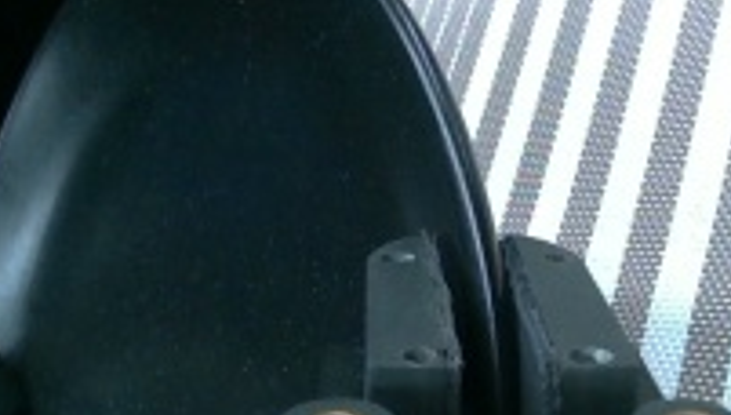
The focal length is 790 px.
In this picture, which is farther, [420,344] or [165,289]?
[165,289]

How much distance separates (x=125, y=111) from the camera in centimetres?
21.0

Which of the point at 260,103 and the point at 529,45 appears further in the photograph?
the point at 529,45

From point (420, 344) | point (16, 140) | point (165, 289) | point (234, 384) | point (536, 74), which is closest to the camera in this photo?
point (420, 344)

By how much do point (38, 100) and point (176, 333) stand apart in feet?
0.29

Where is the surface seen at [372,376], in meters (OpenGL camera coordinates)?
(0.001, -0.015, -0.070)

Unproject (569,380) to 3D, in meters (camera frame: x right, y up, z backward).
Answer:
(0.018, -0.016, -0.070)

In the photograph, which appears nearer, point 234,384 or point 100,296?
point 234,384

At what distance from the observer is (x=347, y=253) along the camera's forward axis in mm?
138

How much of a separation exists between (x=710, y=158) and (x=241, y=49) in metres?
0.12

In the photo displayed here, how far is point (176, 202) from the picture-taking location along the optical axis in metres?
0.19

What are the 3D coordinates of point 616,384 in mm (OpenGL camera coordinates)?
(23, -16, -70)

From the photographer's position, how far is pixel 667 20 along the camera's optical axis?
23.1 centimetres

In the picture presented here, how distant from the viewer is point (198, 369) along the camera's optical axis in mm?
173

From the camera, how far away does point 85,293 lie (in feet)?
0.69

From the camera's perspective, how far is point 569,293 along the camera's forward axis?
0.08 metres

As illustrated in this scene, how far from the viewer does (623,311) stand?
0.20 meters

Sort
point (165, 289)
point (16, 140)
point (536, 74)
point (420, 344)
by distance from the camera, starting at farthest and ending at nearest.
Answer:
point (536, 74) > point (16, 140) > point (165, 289) > point (420, 344)

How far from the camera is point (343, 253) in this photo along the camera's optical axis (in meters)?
0.14

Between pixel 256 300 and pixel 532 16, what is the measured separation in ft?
0.53

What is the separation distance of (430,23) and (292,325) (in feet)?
0.66

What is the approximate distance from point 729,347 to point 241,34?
0.13 meters
